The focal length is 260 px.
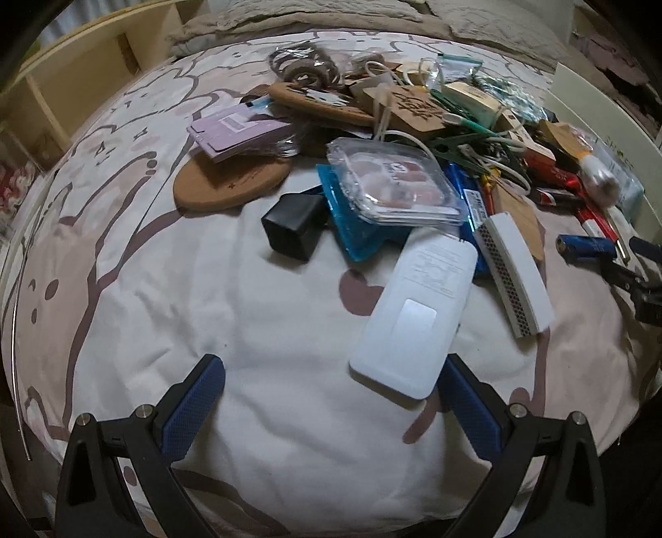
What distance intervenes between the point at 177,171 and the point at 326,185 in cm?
14.1

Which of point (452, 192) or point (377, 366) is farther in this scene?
point (452, 192)

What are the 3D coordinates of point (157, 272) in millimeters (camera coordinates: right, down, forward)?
(-106, -7, 131)

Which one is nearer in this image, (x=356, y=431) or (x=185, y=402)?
(x=185, y=402)

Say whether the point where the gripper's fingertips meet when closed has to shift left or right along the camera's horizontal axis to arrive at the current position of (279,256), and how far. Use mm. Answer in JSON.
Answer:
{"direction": "left", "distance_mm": 26}

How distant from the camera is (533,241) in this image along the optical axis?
12.4cm

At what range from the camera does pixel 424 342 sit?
0.103 meters

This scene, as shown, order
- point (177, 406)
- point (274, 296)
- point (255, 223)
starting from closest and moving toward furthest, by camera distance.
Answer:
point (177, 406) < point (274, 296) < point (255, 223)

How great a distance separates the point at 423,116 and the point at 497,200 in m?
0.085

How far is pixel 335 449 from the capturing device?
3.66 inches

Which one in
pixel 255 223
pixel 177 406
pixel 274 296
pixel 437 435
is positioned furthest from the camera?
pixel 255 223

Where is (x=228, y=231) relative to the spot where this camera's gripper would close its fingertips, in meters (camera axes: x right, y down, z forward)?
(-0.060, -0.067, 0.013)

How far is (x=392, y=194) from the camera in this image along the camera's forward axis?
0.413 feet

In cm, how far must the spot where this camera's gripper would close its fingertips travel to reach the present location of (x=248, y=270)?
6.0

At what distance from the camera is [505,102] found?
0.596ft

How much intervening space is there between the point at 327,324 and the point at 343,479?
0.242 feet

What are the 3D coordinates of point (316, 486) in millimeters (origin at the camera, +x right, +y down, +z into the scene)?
(-5, 90, 86)

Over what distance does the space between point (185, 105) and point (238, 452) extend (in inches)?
17.16

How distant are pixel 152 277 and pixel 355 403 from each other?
13.6cm

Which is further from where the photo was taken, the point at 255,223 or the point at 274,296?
the point at 255,223

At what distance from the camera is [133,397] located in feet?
0.314

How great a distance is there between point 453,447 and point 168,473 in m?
0.114

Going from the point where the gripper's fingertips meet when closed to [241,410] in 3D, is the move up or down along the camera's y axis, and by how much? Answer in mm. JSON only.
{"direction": "down", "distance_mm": 22}

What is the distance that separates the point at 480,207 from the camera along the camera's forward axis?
13.4 cm

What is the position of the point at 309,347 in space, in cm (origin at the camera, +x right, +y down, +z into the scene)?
(-0.8, 2.9, 11.2)

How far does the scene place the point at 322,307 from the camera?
0.394ft

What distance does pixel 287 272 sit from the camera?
0.130 meters
